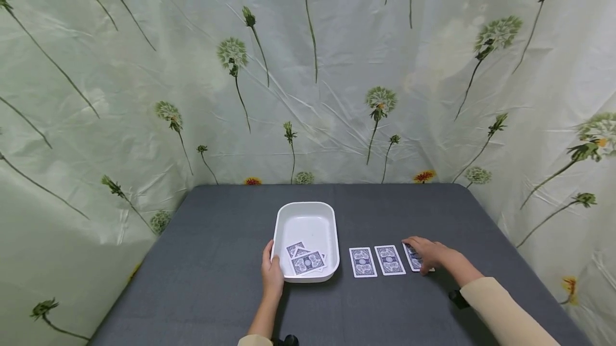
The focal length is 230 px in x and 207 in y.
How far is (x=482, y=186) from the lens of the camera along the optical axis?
76.2 centimetres

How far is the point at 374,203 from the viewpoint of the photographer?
2.422 ft

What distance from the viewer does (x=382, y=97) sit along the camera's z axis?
2.007ft

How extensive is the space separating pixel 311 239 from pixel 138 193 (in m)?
0.52

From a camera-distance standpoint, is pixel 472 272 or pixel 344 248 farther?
pixel 344 248

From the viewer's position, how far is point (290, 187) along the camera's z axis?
83.9 cm

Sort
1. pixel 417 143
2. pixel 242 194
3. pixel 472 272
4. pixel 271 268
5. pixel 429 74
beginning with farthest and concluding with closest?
pixel 242 194
pixel 417 143
pixel 429 74
pixel 271 268
pixel 472 272

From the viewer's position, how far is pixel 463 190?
0.76m

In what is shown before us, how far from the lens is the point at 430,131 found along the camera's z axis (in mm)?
675

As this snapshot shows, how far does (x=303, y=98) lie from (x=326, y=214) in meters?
0.38

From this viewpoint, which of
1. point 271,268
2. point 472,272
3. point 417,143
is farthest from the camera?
point 417,143

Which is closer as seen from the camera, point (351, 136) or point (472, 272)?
point (472, 272)

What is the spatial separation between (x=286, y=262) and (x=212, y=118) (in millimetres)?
507

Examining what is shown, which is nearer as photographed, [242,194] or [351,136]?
[351,136]

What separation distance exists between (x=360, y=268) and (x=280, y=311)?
0.22 metres

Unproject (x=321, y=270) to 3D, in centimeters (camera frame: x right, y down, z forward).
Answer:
(2.5, 27.6, 57.2)

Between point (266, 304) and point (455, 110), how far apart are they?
72.7 centimetres

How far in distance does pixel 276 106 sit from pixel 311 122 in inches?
4.58

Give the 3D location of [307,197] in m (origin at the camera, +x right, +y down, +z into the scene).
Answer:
(-0.012, 0.096, 0.788)

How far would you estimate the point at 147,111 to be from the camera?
0.63 m

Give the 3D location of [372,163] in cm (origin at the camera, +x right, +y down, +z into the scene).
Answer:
(20.9, -3.6, 76.5)

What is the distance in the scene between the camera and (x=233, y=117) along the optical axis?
2.204 feet

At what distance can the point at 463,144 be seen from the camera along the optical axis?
72.7 cm
